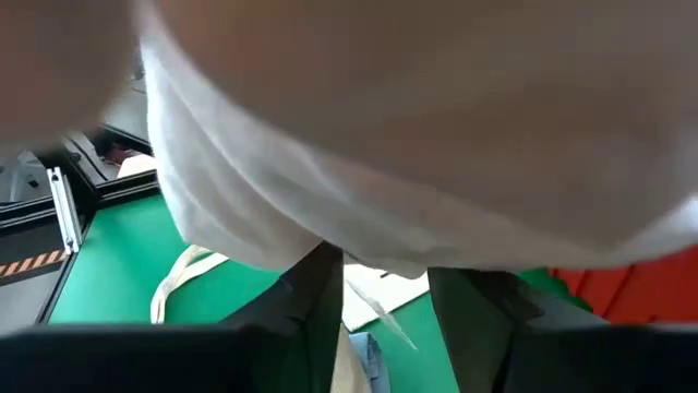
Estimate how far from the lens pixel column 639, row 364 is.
Roughly 0.038m from the viewpoint.
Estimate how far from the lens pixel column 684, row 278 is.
Roughly 0.263m from the viewpoint.
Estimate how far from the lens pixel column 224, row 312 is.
Roughly 0.457m from the viewpoint.
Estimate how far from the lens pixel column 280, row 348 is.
Roughly 0.043m from the viewpoint.
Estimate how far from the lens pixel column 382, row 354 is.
Roughly 0.383m from the viewpoint.
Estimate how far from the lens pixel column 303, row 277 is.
Roughly 0.076m from the viewpoint.
